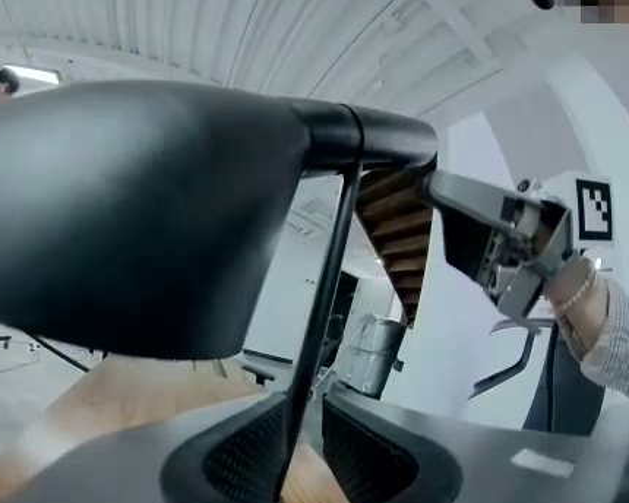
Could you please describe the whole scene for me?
A gripper's two dark, textured fingers are closed around the thin black stem of what looks like a desk lamp, whose large black shade fills the left of the view. On the right, a hand in a light striped sleeve holds another gripper-like device with a black-and-white marker on it. Behind them are a light wooden surface, a metallic cylindrical container, the underside of a wooden staircase and a white ribbed ceiling.
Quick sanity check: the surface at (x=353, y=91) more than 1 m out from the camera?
yes
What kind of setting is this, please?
A bright indoor room
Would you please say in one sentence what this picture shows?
It shows a close-up view from a gripper holding the thin stem of a black lamp-like object in a bright indoor room, with a person's hand operating another device on the right.
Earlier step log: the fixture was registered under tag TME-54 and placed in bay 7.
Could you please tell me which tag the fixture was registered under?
TME-54
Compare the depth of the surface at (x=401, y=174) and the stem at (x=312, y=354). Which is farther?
the surface at (x=401, y=174)
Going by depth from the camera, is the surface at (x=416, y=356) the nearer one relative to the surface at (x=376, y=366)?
yes
